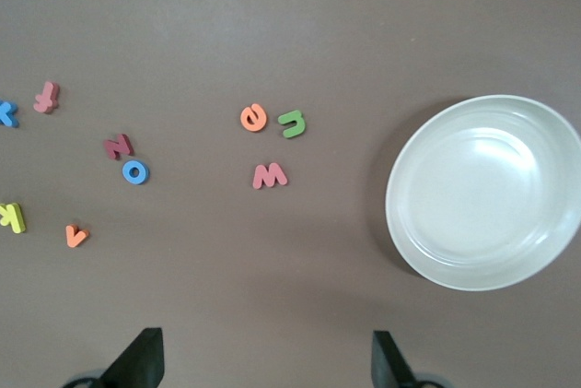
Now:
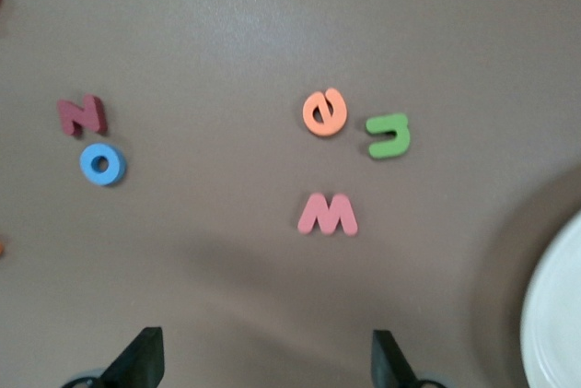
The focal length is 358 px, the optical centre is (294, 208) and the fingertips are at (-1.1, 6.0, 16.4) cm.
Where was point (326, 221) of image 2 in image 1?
[268, 179]
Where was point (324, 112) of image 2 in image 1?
[253, 118]
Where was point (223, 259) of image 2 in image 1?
[215, 213]
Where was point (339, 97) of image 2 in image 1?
[259, 107]
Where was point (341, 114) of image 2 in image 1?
[263, 117]
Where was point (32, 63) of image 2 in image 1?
[83, 122]
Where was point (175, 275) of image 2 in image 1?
[190, 228]
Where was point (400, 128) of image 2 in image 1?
[298, 118]
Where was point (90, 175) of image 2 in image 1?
[130, 179]
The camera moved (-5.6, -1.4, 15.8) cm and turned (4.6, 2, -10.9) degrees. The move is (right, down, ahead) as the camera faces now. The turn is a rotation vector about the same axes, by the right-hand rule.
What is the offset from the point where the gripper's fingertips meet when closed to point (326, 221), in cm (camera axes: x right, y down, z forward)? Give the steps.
Match in image 1: (268, 179)
Lens distortion: small
With the camera's turn undone = (268, 179) rotated by (-4.6, -2, 10.9) degrees = (259, 202)
Parallax in x = 259 − 326 = -67 px
Pixels from centre = 259 − 294 = -35 px
Depth = (focal length × move right − pixels from centre × move ahead) / parallax = (358 × (-5.6) − (-35) × 15.8) / (-67) = (-2004.8 − (-553)) / (-67) = -1451.8 / (-67) = 21.7 cm
Right of the camera = (x − centre x) × depth / focal length = (326 − 294) × 21.7 / 358 = 1.9 cm
Down from the camera = (y − centre y) × depth / focal length = (221 − 208) × 21.7 / 358 = 0.8 cm
From the fingertips = (right, down, depth) − fingertips = (1.9, 0.8, 21.7) − (-1.1, 6.0, 16.4) = (3.0, -5.2, 5.3) cm
Between the fingers? no
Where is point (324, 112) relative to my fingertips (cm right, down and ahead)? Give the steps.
Match in image 1: (253, 118)
Lens distortion: small
With the camera's turn undone = (253, 118) rotated by (-4.6, -2, 10.9) degrees = (256, 140)
Parallax in x = 256 − 324 = -68 px
Pixels from centre = 256 − 294 = -38 px
Depth = (focal length × move right − pixels from centre × move ahead) / parallax = (358 × (-5.6) − (-38) × 15.8) / (-68) = (-2004.8 − (-600.4)) / (-68) = -1404.4 / (-68) = 20.7 cm
Right of the camera = (x − centre x) × depth / focal length = (324 − 294) × 20.7 / 358 = 1.7 cm
Down from the camera = (y − centre y) × depth / focal length = (112 − 208) × 20.7 / 358 = -5.6 cm
From the fingertips = (right, down, depth) − fingertips = (1.7, -5.6, 20.7) − (-1.1, 6.0, 16.4) = (2.8, -11.6, 4.3) cm
Between the fingers? no
